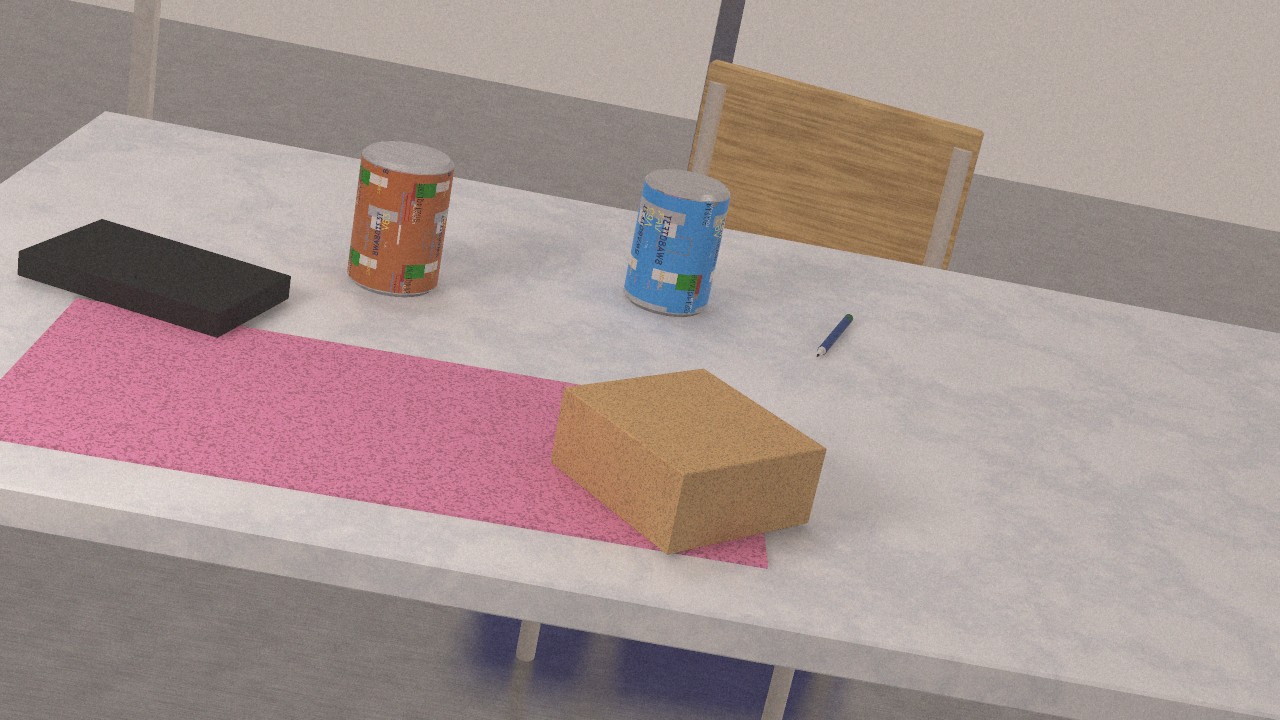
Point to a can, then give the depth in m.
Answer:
[676,242], 1.376 m

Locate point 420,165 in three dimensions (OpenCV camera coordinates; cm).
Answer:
(-17.2, -15.2, 129.5)

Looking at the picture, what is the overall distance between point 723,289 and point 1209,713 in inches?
25.27

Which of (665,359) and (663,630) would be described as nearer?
(663,630)

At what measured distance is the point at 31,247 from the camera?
1226mm

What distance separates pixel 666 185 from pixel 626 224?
0.251 m

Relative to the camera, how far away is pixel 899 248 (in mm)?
2452

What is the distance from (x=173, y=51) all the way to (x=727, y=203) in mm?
4276

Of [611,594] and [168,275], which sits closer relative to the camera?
[611,594]

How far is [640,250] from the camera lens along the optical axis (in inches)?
54.91

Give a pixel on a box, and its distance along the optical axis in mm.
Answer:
[686, 458], 1013 mm

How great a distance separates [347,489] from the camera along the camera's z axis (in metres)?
1.015

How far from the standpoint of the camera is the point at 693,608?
0.965 meters

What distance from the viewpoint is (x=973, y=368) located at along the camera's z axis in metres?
1.425

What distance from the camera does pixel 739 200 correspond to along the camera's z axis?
2523 mm

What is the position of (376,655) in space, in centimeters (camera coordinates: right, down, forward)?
(-38.0, 42.6, 238.3)

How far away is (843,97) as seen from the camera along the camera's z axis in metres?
2.419

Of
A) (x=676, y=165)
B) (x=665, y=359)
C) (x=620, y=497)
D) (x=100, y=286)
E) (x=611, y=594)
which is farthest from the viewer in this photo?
(x=676, y=165)

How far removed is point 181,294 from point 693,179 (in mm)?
443
